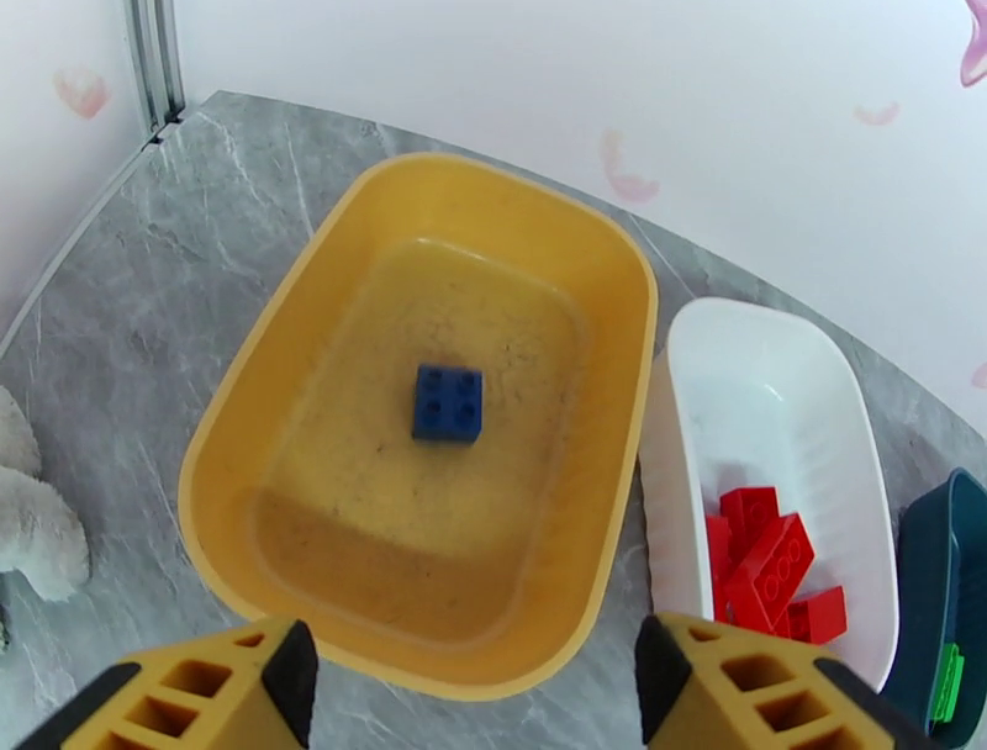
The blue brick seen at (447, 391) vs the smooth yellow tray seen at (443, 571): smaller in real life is the blue brick.
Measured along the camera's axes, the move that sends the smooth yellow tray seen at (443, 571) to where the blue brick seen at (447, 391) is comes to 0.1 cm to the right, 8.3 cm up and 2.1 cm forward.
